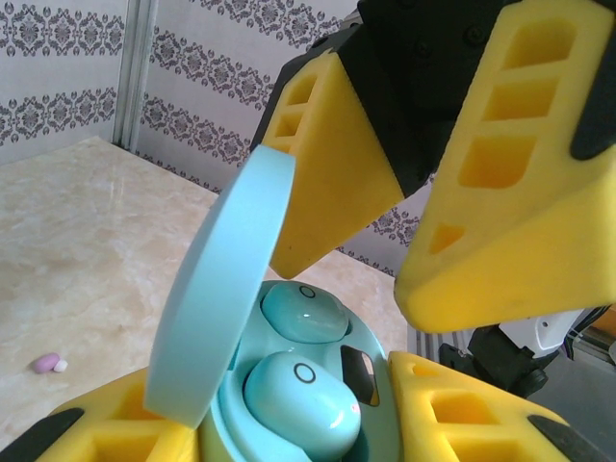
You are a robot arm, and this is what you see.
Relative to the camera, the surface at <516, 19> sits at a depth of 7 cm.
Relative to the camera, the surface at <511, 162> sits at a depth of 7 cm.
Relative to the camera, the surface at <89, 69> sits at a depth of 68 cm.
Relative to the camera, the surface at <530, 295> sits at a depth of 7 cm.
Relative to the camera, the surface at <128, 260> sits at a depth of 53 cm.
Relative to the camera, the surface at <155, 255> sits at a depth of 56 cm.
